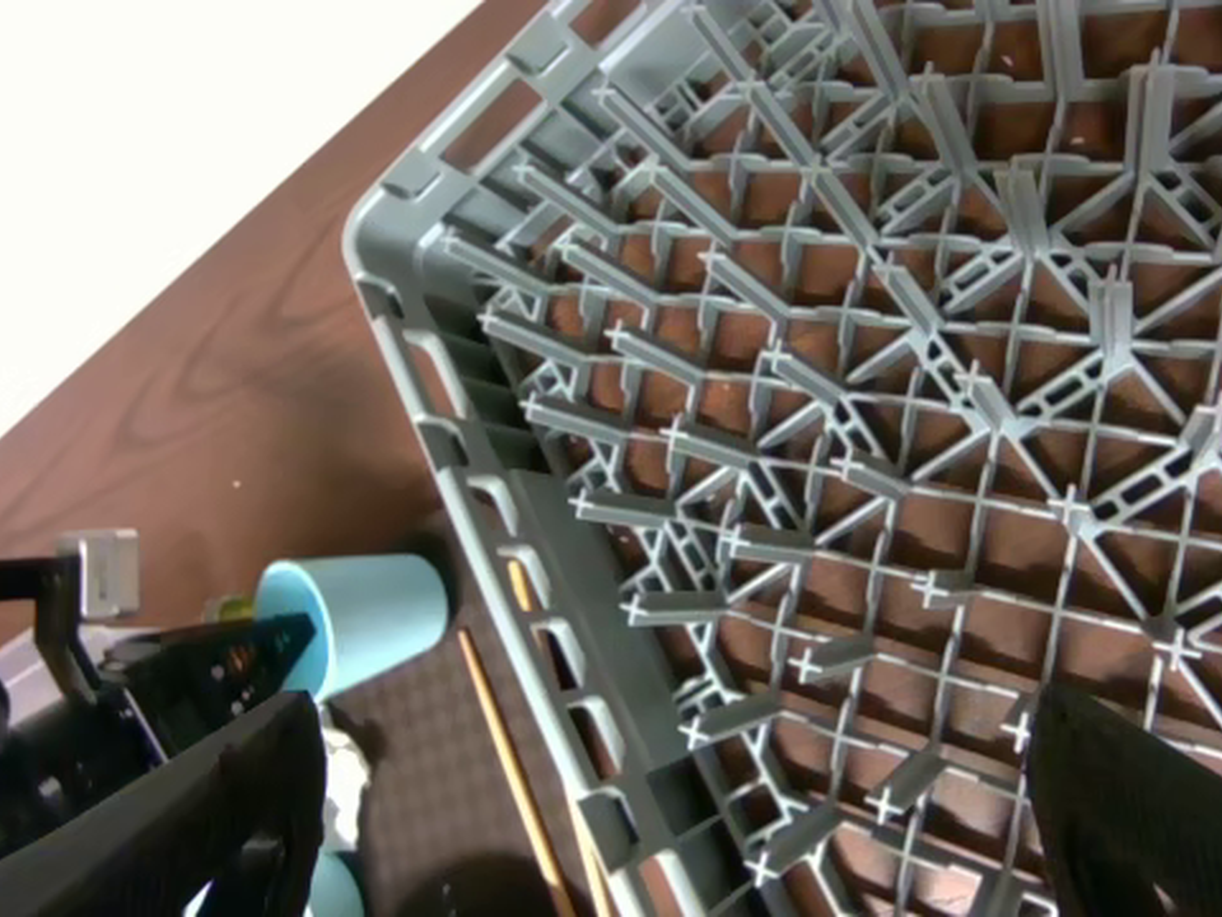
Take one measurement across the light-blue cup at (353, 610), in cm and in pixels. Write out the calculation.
Actual size ≈ 6.6 cm
Endpoints: (336, 560), (376, 672)
Size in the image = √((376 − 336)² + (672 − 560)²) = 119 px
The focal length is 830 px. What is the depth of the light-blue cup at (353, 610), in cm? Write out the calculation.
Distance = focal length × actual size / size in the image = 830 × 6.6 / 119 = 46.0 cm
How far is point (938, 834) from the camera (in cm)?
34.9
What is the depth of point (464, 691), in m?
0.480
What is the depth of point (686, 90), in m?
0.449
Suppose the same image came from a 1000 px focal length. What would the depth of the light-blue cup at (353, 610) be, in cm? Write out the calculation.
Distance = focal length × actual size / size in the image = 1000 × 6.6 / 119 = 55.5 cm
